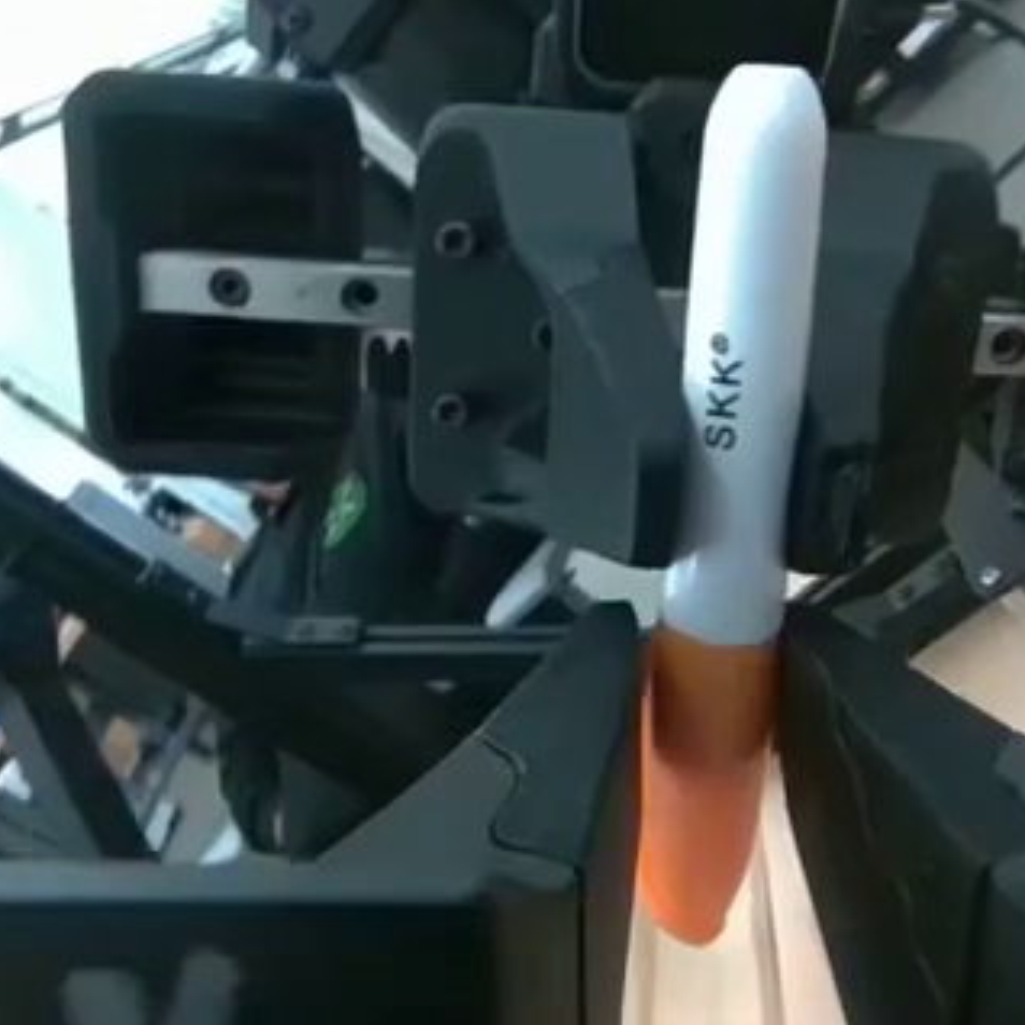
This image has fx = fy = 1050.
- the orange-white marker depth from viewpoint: 9.7 cm
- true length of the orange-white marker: 8.4 cm
